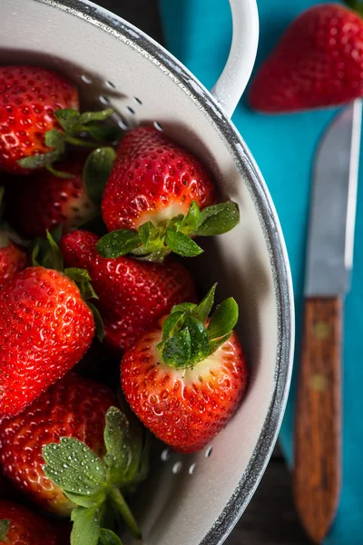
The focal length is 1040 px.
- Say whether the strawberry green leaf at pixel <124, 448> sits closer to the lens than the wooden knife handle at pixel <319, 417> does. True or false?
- true
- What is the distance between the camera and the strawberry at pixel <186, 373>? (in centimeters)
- 28.9 cm from the camera.
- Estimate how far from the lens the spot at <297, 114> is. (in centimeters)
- 40.8 cm or so.
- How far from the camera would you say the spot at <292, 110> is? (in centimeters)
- Close to 39.8 cm.
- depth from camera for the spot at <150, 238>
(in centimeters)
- The depth is 29.3 cm.
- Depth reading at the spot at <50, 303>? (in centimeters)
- Maybe 28.7 cm.
